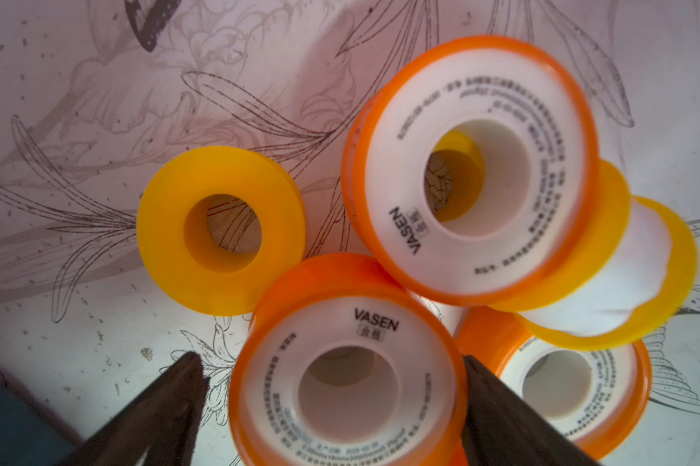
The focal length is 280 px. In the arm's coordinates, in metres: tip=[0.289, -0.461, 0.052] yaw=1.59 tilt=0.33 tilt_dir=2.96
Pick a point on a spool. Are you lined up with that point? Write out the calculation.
Spool: at (219, 281)
Spot straight below the gripper: (324, 313)
Offset right in the picture ≈ -0.040 m
Offset up in the picture ≈ 0.026 m
Picture right, in the arm's axes = (cos(yaw), sin(yaw)) = (cos(1.59), sin(1.59)) = (-0.019, 1.000)
Picture up, in the arm's axes = (-sin(yaw), cos(yaw)) = (-1.000, -0.019)
Move = offset right · picture right + offset up · picture up = -0.040 · (-0.019, 1.000) + 0.026 · (-1.000, -0.019) = (-0.025, -0.040) m
Goal = tip + move = (0.289, -0.461) + (-0.025, -0.040) = (0.264, -0.501) m
Distance to move = √((-0.025)² + (-0.040)²) = 0.047 m
Lined up (within 0.02 m)? 0.047 ≥ 0.02, so no
